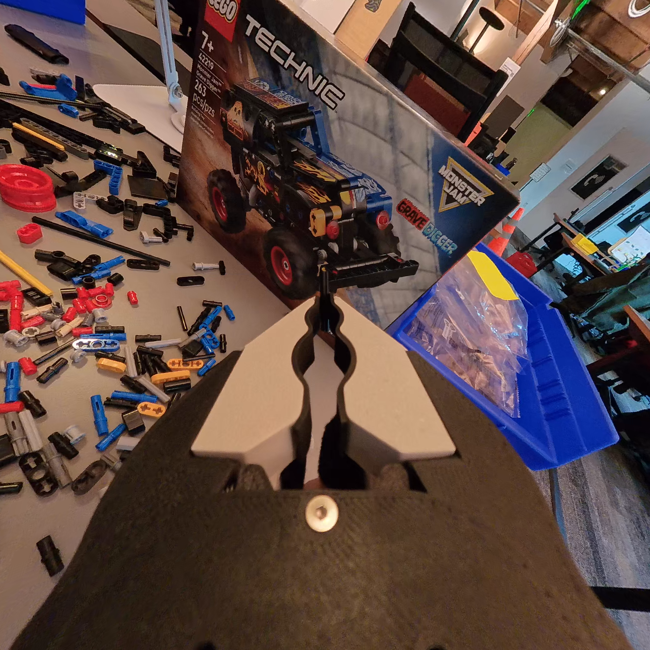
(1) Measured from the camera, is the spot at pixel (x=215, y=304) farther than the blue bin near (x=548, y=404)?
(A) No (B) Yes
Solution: (A) No
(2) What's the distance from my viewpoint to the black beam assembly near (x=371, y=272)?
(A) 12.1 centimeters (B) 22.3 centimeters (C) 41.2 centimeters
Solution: (B) 22.3 centimeters
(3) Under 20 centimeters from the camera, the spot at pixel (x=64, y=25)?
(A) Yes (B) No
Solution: (B) No
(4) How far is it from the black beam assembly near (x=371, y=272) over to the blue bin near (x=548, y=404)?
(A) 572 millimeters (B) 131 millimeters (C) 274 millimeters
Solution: (C) 274 millimeters
